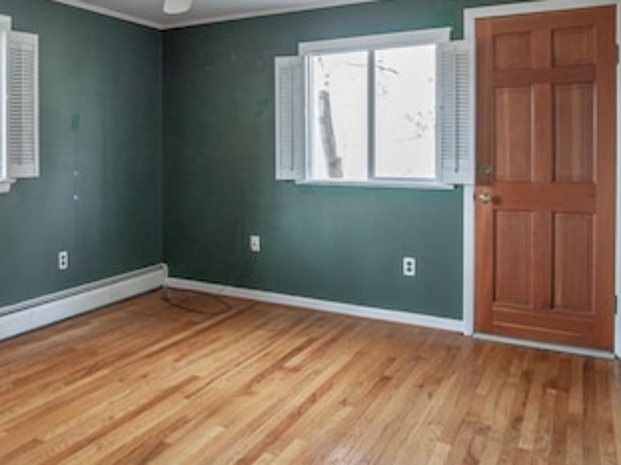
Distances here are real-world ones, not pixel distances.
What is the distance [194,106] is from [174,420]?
303cm

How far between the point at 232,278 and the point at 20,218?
76.9 inches

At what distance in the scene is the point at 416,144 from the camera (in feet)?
14.9

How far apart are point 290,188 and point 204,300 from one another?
1188mm

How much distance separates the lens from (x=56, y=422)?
2.76 m

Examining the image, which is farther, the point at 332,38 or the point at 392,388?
the point at 332,38

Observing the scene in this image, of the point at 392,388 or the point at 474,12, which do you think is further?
the point at 474,12

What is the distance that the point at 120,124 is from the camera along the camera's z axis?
4.75 meters

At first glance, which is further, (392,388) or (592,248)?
(592,248)

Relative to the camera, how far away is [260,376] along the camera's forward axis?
3529 mm

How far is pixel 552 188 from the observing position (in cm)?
419

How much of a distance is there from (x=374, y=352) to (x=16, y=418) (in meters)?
2.19

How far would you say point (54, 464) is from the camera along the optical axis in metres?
2.42

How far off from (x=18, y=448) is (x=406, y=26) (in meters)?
3.63

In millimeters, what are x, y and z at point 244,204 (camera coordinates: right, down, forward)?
(-576, -243, 5094)

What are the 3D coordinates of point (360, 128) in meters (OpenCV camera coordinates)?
(0.36, -0.81, 4.69)

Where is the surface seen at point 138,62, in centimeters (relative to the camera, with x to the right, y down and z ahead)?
(-148, -147, 489)

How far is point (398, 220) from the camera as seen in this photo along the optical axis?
461cm

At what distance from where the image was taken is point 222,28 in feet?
16.2

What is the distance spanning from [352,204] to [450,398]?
1.73 meters

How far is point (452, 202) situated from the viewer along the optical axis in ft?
14.6
